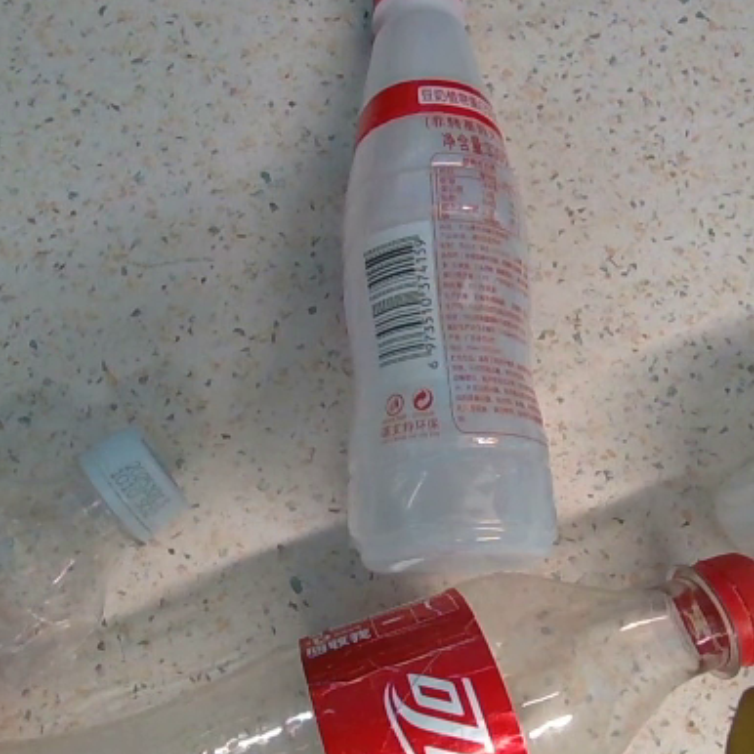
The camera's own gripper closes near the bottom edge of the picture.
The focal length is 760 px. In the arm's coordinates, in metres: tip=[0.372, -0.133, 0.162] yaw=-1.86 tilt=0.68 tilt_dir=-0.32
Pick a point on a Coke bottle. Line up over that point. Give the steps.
Coke bottle: at (418, 753)
Where the gripper would land: (342, 667)
Gap right in the image ~ 0.018 m
Gap up in the image ~ -0.019 m
Image right, in the arm's axes = (cos(yaw), sin(yaw)) = (cos(-1.86), sin(-1.86)) = (-0.285, -0.958)
Image up, in the arm's axes = (-sin(yaw), cos(yaw)) = (0.958, -0.285)
Move = gap right * image right + gap up * image up = 0.018 * (-0.285, -0.958) + (-0.019) * (0.958, -0.285) = (-0.023, -0.012) m
Target = tip + move = (0.372, -0.133) + (-0.023, -0.012) = (0.349, -0.145) m
Length of the move = sqrt((-0.023)**2 + (-0.012)**2) = 0.026 m
Lined up already (within 0.02 m)? 0.026 >= 0.02, so no
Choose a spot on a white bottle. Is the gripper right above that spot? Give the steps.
White bottle: at (440, 309)
Where the gripper would land: (342, 667)
Gap right in the image ~ 0.025 m
Gap up in the image ~ 0.090 m
Image right, in the arm's axes = (cos(yaw), sin(yaw)) = (cos(-1.86), sin(-1.86)) = (-0.285, -0.958)
Image up, in the arm's axes = (-sin(yaw), cos(yaw)) = (0.958, -0.285)
Move = gap right * image right + gap up * image up = 0.025 * (-0.285, -0.958) + 0.090 * (0.958, -0.285) = (0.079, -0.050) m
Target = tip + move = (0.372, -0.133) + (0.079, -0.050) = (0.451, -0.183) m
Length of the move = sqrt(0.079**2 + (-0.050)**2) = 0.093 m
Lined up (within 0.02 m)? 0.093 >= 0.02, so no
